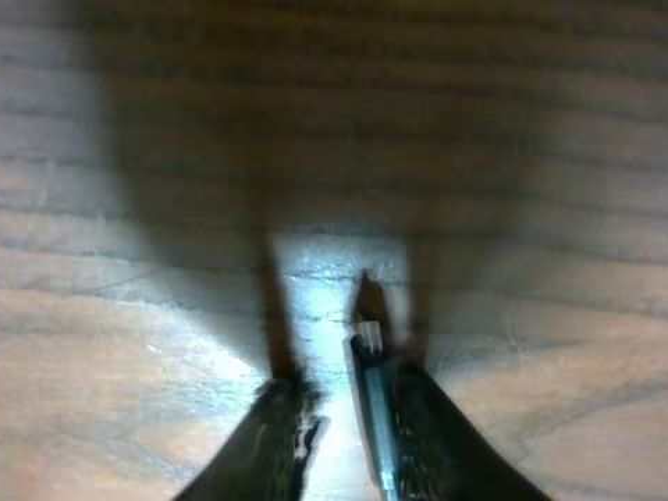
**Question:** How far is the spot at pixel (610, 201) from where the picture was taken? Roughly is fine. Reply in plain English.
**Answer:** The spot at pixel (610, 201) sits 7 centimetres from the camera.

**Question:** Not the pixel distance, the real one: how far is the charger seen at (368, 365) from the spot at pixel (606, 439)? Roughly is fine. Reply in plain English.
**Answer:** The spot at pixel (606, 439) lies at a distance from the charger seen at (368, 365) of about 7 centimetres.

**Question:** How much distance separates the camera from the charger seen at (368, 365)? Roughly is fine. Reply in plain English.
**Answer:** In this image, the depth of the charger seen at (368, 365) is roughly 9 centimetres.

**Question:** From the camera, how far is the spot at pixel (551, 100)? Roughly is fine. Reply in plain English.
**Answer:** Looking through the camera, the spot at pixel (551, 100) is about 6 centimetres away.

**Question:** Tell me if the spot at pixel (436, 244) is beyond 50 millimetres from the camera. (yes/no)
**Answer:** yes

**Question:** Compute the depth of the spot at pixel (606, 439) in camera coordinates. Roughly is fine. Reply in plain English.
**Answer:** The spot at pixel (606, 439) lies at roughly 11 centimetres from the camera.

